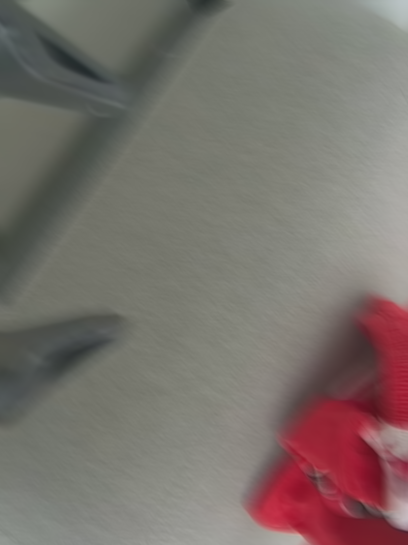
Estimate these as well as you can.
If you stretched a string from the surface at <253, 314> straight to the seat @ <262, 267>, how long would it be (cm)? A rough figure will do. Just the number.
4

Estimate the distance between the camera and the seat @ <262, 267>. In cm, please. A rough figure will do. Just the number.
38

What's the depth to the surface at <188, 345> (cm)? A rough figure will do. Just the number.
37

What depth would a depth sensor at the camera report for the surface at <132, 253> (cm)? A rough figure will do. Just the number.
40

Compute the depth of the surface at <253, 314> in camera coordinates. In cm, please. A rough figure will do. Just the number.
37

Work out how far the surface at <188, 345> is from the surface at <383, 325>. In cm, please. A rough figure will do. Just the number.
15

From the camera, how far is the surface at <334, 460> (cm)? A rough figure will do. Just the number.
36

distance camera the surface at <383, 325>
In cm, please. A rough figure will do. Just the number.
40

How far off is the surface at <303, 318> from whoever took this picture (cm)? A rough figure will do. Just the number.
39

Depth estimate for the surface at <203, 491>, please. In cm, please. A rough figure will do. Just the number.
37

